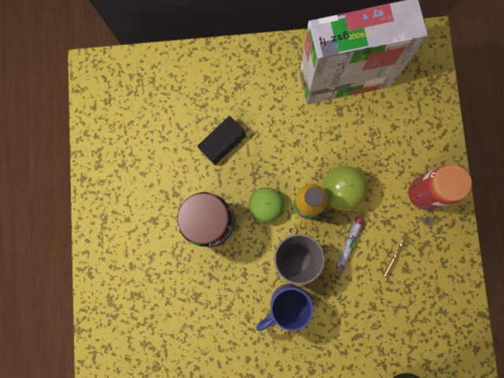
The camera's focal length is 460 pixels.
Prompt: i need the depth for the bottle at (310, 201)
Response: around 74.6 cm

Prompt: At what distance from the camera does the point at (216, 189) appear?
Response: around 89.4 cm

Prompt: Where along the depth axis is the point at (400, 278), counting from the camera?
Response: around 85.8 cm

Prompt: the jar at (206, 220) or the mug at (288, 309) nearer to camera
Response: the jar

